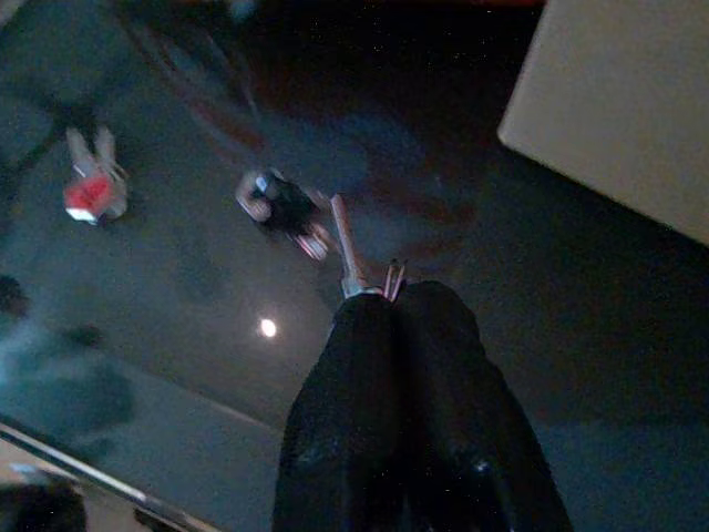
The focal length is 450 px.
Would you say the surface at (348, 126) is behind the surface at (412, 437), depth-wise, from the camera's view? -> yes
Depth estimate for the surface at (180, 325), please. -> approximately 0.174 m
Measure the surface at (8, 130) to the surface at (412, 437), straight line. -> approximately 0.257 m
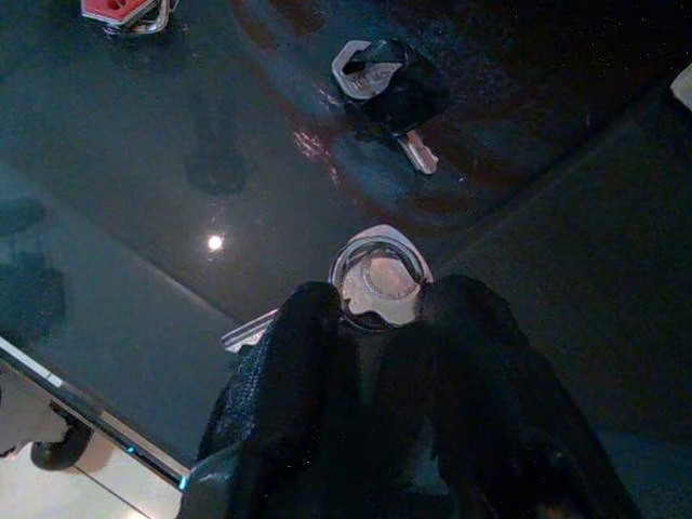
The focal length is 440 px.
Would you say the surface at (318, 358) is behind the surface at (456, 167), depth-wise, from the camera's view? -> no
Depth estimate for the surface at (100, 238), please. -> approximately 0.134 m
Measure the surface at (318, 358) to the surface at (350, 291), straight line. -> approximately 0.046 m
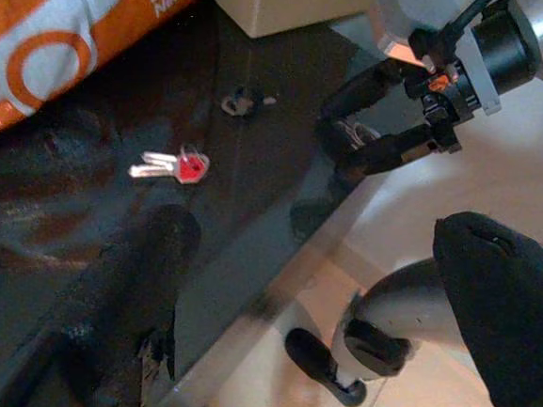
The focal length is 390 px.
Would you say the surface at (24, 68) is behind the surface at (347, 264), depth-wise, from the camera's view? -> no
Depth estimate for the surface at (274, 93), please. -> approximately 0.342 m
Measure the surface at (347, 264) to the surface at (298, 239), straight line. -> approximately 0.628 m
